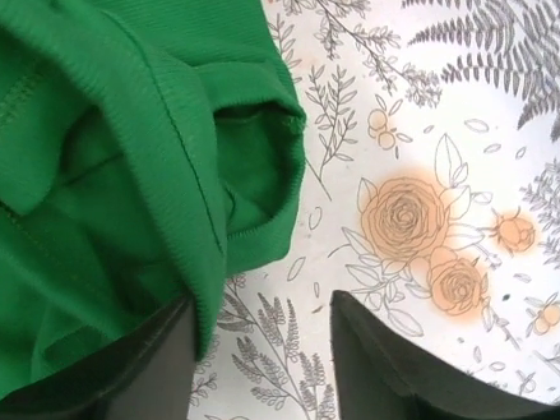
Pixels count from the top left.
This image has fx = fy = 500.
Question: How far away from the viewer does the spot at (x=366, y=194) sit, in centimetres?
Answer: 23.5 cm

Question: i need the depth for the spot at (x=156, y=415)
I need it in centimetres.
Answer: 9.2 cm

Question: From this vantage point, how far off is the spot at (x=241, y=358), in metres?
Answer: 0.223 m

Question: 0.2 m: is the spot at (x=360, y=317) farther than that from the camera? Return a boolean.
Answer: False

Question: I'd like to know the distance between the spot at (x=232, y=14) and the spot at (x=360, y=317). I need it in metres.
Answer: 0.134 m

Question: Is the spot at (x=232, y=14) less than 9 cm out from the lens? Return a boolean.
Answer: False

